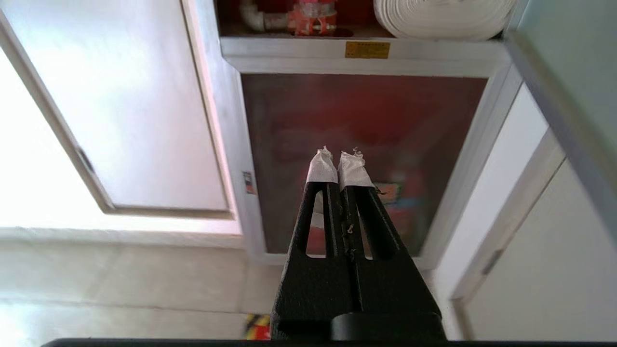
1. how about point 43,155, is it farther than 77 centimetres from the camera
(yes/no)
Yes
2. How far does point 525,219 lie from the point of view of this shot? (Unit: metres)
0.674 metres
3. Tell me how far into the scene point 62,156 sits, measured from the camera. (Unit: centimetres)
111.8 centimetres
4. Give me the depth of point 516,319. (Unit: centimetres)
69.0 centimetres
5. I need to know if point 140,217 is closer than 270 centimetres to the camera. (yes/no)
Yes
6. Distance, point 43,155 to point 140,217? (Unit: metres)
0.406 metres
